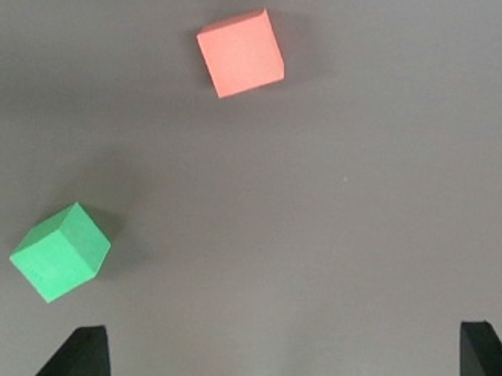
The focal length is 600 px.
Centering the tool tip on the orange cube at <240, 49> calls for a sideways translation of six centimetres to the left.
In this camera frame, the fingers aim at the orange cube at <240, 49> once they move up.
In camera coordinates, the orange cube at <240, 49> has a depth of fifty-three centimetres.
